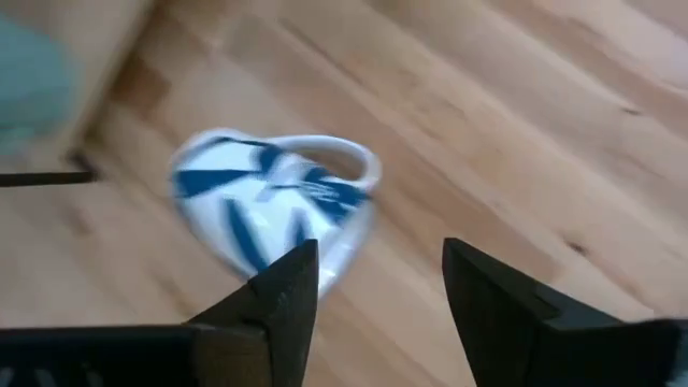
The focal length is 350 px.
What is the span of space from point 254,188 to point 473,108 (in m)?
0.152

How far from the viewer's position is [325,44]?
0.253 m

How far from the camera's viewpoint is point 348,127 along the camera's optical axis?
0.830 ft

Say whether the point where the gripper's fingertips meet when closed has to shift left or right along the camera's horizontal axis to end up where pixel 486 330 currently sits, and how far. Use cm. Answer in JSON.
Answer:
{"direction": "right", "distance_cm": 2.0}

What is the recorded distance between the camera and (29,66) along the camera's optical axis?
219 millimetres

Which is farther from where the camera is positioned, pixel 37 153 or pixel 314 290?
pixel 37 153

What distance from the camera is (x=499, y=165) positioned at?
23.3 cm

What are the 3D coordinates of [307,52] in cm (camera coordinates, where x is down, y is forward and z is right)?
(-10.5, 25.6, -3.1)

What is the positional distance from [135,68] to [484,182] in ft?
0.949

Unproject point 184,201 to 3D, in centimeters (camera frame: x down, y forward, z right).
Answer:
(0.4, 20.3, -9.6)

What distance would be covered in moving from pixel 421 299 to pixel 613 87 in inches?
7.21

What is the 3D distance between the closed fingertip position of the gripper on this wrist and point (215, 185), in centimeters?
12.2

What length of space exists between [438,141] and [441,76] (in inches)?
1.71

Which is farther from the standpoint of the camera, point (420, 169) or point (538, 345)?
point (420, 169)

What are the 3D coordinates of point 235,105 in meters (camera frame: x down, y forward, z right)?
(-0.069, 0.271, -0.088)

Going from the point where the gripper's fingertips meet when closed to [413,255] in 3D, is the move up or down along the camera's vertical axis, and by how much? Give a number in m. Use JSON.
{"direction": "down", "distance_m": 0.024}

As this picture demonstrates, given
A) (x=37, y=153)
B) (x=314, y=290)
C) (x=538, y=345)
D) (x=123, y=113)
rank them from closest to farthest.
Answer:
1. (x=538, y=345)
2. (x=314, y=290)
3. (x=37, y=153)
4. (x=123, y=113)

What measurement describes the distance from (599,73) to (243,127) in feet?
0.804

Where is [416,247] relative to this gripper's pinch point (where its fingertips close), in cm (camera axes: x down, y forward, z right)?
(1.9, 13.8, 3.6)

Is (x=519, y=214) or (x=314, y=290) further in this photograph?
(x=519, y=214)

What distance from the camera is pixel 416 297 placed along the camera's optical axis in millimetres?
248

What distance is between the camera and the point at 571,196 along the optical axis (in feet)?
0.735

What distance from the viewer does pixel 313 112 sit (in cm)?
25.8

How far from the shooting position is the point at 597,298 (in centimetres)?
22.4

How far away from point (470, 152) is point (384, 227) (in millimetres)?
78

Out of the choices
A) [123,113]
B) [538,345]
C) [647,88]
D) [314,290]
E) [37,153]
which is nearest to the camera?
[538,345]

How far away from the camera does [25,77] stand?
0.218 m
